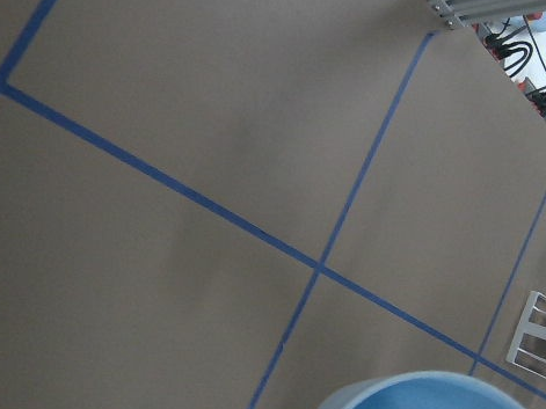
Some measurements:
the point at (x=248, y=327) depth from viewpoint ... 61.0 centimetres
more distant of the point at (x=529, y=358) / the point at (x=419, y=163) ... the point at (x=529, y=358)
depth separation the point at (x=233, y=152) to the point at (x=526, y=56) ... 36.0 centimetres
